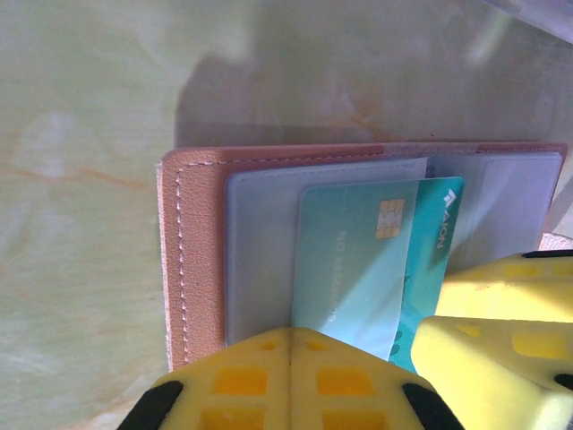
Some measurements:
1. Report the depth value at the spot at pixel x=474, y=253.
Approx. 0.129 m
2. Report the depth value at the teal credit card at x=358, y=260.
Approx. 0.095 m
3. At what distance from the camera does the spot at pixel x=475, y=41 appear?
Approx. 0.107 m
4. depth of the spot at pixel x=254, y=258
Approx. 0.082 m
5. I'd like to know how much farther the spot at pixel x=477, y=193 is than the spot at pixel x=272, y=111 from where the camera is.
Approx. 0.040 m
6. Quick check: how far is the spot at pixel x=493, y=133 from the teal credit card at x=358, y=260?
Approx. 0.075 m
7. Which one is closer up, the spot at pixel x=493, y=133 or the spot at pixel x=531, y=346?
The spot at pixel x=531, y=346
